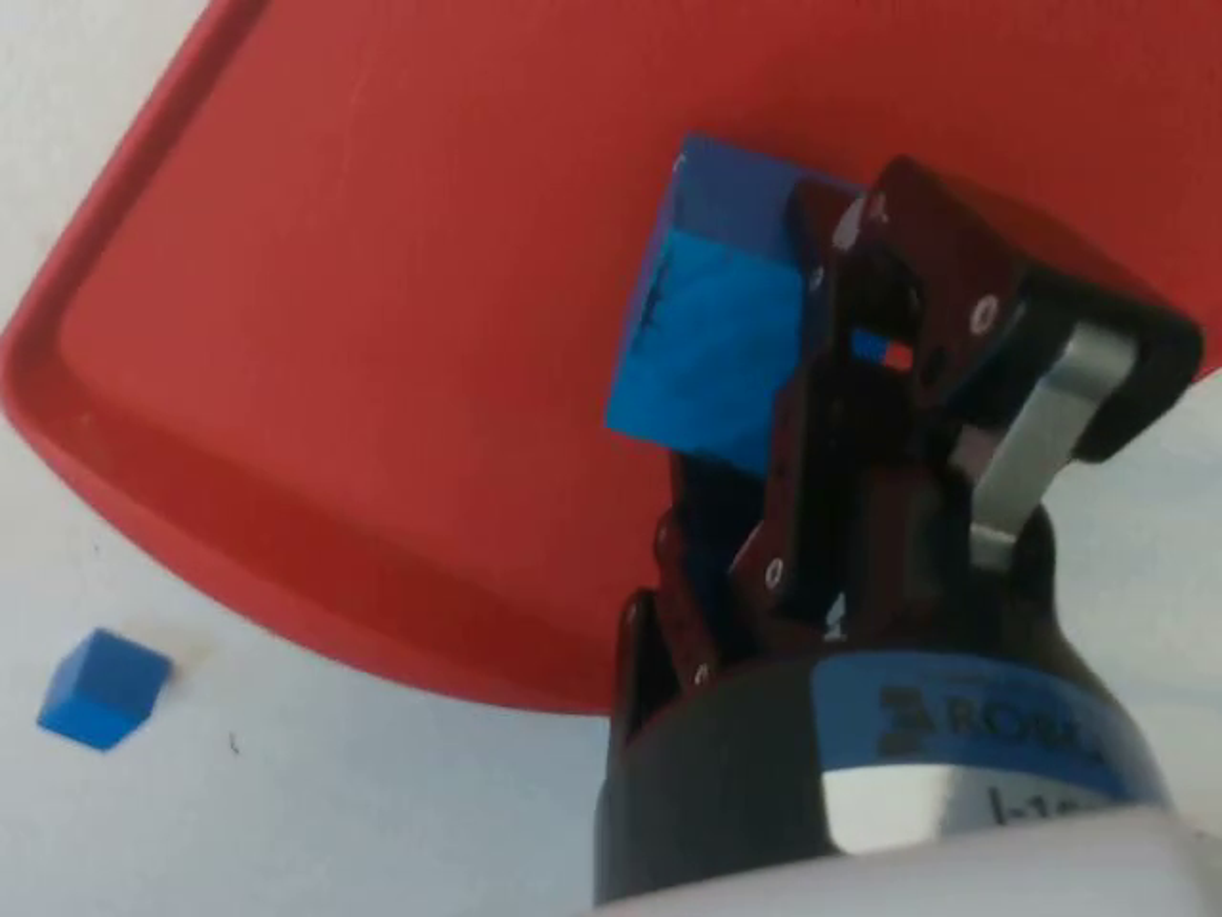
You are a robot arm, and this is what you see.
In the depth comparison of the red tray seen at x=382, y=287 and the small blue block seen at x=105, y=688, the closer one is the red tray.
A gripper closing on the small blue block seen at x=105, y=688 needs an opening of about 3.8 cm.
